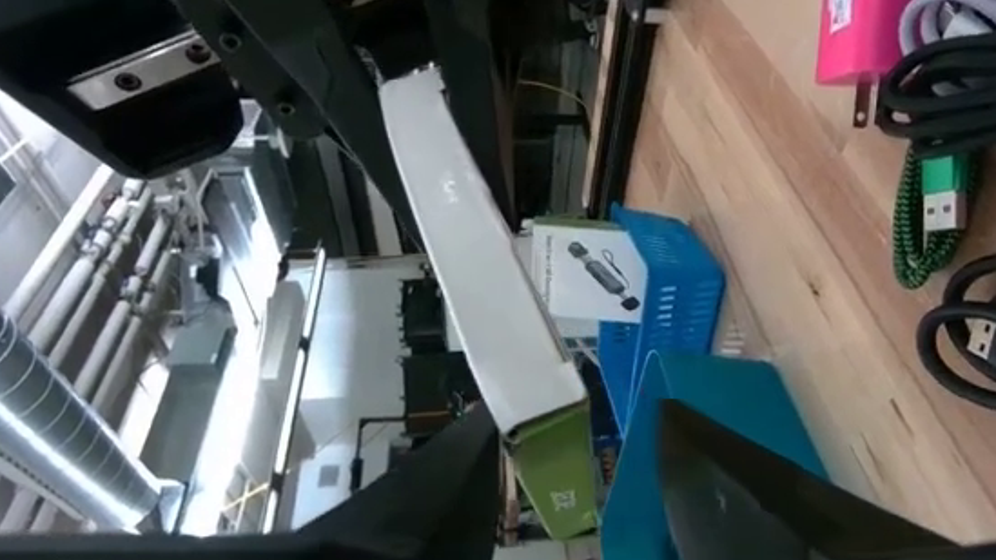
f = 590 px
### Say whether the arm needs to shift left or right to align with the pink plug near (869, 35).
right

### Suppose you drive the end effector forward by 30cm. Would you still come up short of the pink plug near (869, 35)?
no

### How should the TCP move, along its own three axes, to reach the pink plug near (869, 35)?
10.6cm to the right, 8.1cm up, 12.6cm forward

